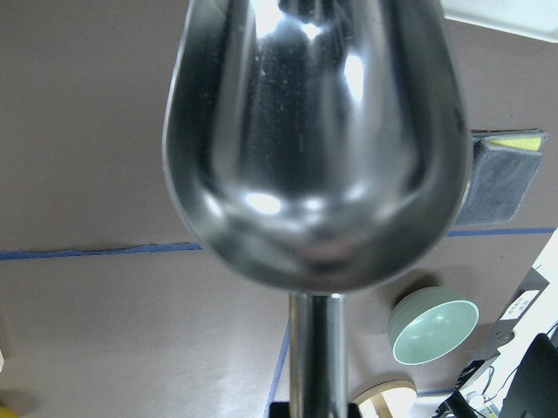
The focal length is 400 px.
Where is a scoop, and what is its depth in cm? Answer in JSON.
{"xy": [316, 151], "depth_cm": 13.0}
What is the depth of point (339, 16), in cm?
13.8
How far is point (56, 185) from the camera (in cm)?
34.6
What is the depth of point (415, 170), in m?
0.135
